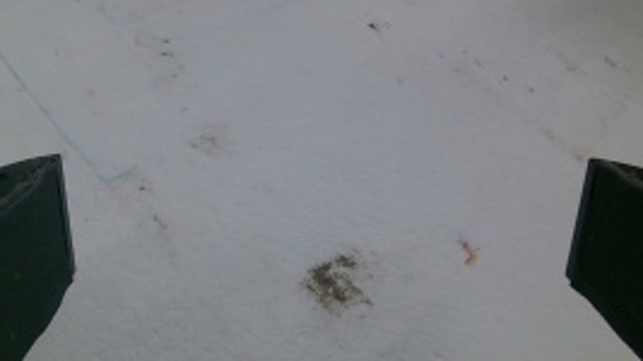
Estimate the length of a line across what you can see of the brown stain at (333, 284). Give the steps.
Real size: about 1.7 cm
Edge pixels: (326, 260), (341, 309)
Size in pixels = sqrt((341 - 326)^2 + (309 - 260)^2) = 51 px
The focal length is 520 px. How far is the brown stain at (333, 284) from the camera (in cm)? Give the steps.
Distance from the camera = focal length * real size / size in pixels = 520 * 1.7 / 51 = 17.3 cm
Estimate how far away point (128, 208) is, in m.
0.183
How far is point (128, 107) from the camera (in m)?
0.215
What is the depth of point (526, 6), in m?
0.332
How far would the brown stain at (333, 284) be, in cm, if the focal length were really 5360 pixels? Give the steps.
Distance from the camera = focal length * real size / size in pixels = 5360 * 1.7 / 51 = 178.7 cm
